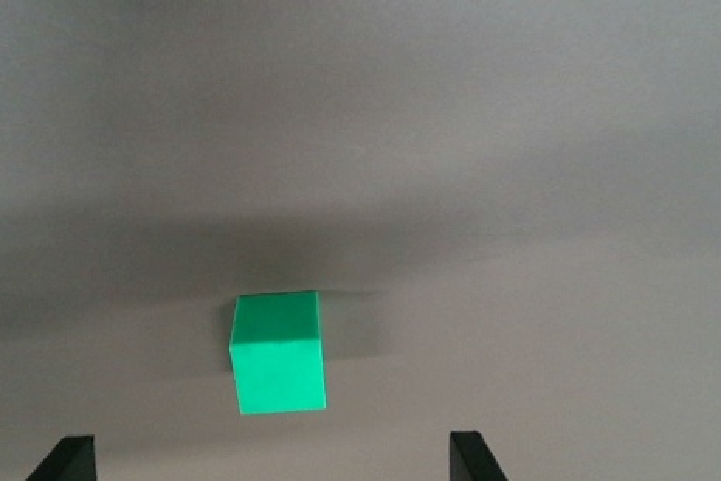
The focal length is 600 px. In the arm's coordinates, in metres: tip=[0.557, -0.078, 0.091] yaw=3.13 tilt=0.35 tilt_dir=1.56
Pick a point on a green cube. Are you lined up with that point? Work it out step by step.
Green cube: pixel (276, 348)
Where the gripper would land: (285, 259)
Offset right in the image ≈ -0.003 m
Offset up in the image ≈ -0.019 m
Image right, in the arm's axes = (cos(yaw), sin(yaw)) = (cos(3.13), sin(3.13)) = (-1.000, 0.012)
Image up, in the arm's axes = (-sin(yaw), cos(yaw)) = (-0.012, -1.000)
Move = offset right × image right + offset up × image up = -0.003 × (-1.000, 0.012) + (-0.019) × (-0.012, -1.000) = (0.003, 0.019) m
New position = tip + move = (0.557, -0.078) + (0.003, 0.019) = (0.560, -0.059) m
Length of the move = √(0.003² + 0.019²) = 0.019 m
Lined up (within 0.02 m)? 0.019 < 0.02, so yes
